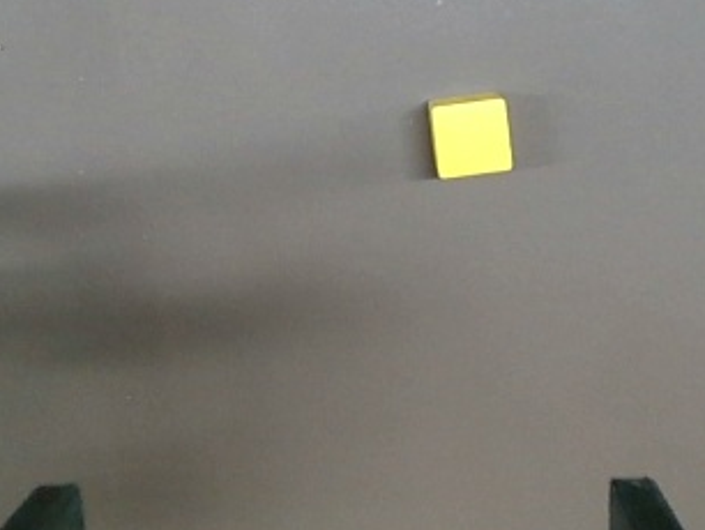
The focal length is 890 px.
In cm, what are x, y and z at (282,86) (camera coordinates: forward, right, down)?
(63.2, -5.0, -12.8)

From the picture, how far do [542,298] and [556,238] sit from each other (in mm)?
47

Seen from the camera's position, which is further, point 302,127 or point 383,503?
point 383,503

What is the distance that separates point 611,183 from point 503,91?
10.5 centimetres

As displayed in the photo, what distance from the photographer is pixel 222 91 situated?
2.083ft

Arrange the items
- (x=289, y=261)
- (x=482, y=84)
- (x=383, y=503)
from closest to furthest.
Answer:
(x=482, y=84), (x=289, y=261), (x=383, y=503)

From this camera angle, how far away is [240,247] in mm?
668

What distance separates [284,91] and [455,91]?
0.399 feet

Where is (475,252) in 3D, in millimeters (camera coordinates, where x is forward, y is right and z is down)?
(660, 92, -10)

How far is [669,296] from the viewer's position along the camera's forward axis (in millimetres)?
662

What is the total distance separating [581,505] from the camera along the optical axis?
2.344ft

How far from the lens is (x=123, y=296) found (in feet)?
2.241

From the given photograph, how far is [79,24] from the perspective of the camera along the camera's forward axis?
0.626m

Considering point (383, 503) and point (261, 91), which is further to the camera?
point (383, 503)

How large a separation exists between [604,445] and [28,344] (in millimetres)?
448

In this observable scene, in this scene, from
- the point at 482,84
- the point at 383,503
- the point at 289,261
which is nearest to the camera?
the point at 482,84

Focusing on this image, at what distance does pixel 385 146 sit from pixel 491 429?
236 mm

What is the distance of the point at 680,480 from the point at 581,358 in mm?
131

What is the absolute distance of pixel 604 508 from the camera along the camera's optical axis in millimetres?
714

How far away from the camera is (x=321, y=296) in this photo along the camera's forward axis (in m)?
0.676

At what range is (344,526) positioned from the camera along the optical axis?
729mm

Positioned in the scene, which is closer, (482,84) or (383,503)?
(482,84)

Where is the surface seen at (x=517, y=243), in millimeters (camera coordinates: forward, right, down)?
(656, 122, -17)
